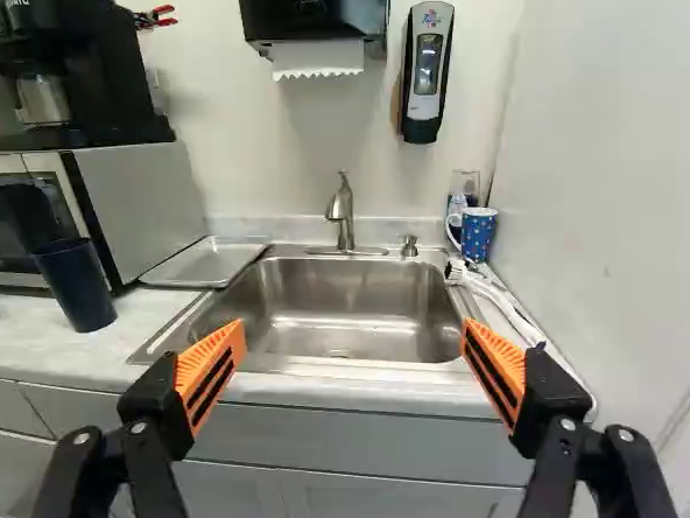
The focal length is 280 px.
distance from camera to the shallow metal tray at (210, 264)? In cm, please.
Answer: ~80.8cm.
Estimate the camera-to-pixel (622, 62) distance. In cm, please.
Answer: ~34.5cm.
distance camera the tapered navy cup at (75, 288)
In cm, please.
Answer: ~50.1cm.
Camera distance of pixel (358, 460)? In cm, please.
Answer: ~44.1cm.
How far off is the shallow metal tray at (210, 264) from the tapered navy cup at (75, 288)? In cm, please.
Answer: ~32.5cm.
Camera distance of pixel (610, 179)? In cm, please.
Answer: ~36.5cm.
